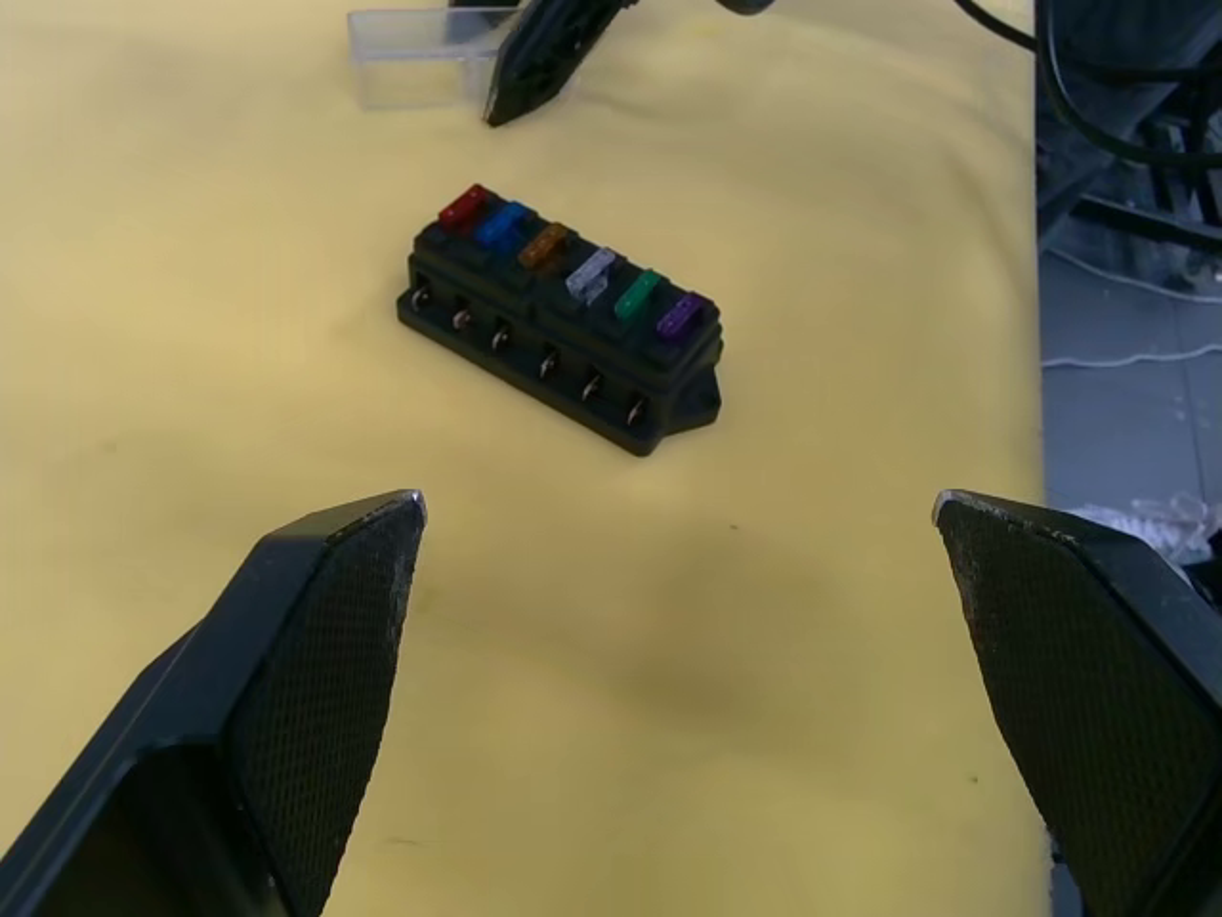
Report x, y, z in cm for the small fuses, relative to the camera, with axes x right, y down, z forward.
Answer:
(-1.8, -6.0, 21.9)
